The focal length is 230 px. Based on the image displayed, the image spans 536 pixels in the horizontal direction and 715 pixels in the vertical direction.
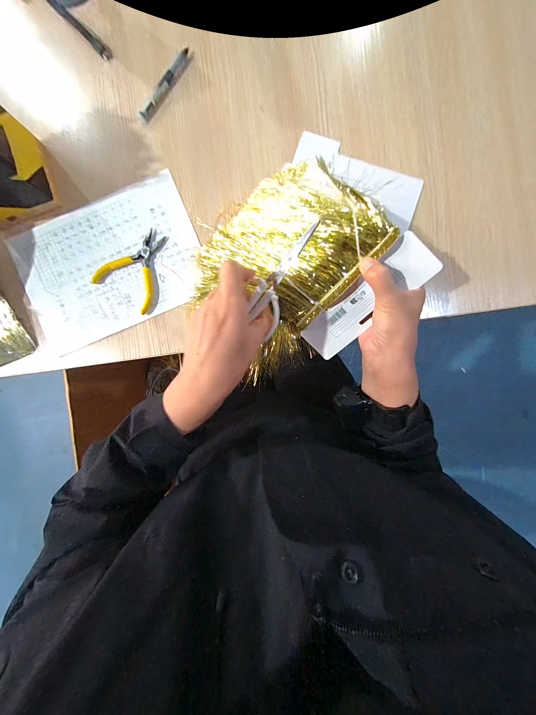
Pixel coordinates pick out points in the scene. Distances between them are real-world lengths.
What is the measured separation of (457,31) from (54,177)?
0.604 m

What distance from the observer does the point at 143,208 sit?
1.073ft

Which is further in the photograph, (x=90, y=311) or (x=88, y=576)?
(x=90, y=311)

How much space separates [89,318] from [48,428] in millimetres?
1312

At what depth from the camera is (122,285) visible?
32.9 centimetres

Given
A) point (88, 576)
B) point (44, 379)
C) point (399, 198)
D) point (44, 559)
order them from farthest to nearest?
point (44, 379) > point (399, 198) > point (44, 559) > point (88, 576)

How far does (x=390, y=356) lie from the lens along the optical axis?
0.254 metres

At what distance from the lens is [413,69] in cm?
32.3

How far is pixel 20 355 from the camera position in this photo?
1.072ft

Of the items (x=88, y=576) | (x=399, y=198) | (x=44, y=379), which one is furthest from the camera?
(x=44, y=379)

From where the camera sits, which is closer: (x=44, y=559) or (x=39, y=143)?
(x=44, y=559)

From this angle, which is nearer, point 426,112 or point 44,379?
point 426,112

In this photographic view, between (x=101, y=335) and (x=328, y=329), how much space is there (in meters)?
0.319

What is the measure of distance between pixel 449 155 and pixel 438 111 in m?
0.066

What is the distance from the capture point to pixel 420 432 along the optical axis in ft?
0.941

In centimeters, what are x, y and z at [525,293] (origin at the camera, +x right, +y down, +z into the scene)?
(36.2, -9.0, 32.2)

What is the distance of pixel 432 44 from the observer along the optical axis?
322 mm

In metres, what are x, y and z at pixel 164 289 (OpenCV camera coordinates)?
(-0.148, -0.097, 0.327)

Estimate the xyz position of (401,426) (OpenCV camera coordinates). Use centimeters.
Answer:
(16.7, 8.6, 28.6)

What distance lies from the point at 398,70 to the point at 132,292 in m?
0.489

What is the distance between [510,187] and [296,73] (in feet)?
1.121

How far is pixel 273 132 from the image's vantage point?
1.064ft

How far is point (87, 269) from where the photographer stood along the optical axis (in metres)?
0.328
